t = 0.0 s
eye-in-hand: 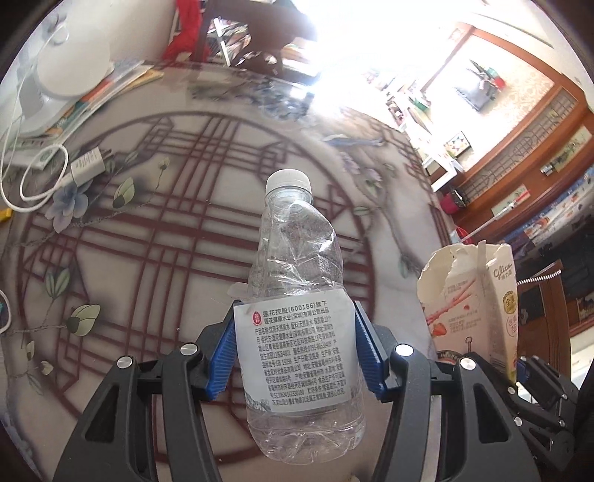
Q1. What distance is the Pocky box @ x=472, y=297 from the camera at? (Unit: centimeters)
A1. 10.8

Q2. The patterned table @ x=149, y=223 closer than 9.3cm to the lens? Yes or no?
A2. no

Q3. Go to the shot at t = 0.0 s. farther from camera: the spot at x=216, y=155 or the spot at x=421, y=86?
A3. spot at x=421, y=86

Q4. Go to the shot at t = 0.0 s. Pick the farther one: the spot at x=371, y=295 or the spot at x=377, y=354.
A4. spot at x=371, y=295

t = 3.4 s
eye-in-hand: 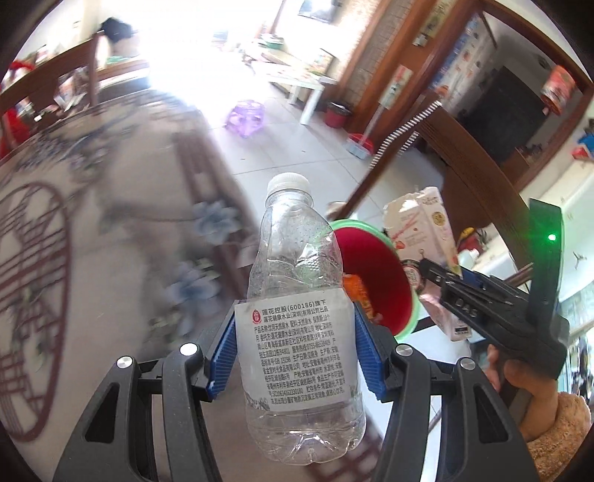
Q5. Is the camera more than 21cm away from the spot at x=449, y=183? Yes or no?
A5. yes

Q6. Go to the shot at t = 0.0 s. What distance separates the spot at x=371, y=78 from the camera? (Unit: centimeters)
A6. 347.7

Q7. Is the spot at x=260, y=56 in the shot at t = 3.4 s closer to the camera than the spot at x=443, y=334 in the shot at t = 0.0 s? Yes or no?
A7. no

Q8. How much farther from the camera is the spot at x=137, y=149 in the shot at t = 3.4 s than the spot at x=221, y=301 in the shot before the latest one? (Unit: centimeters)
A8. 9.1

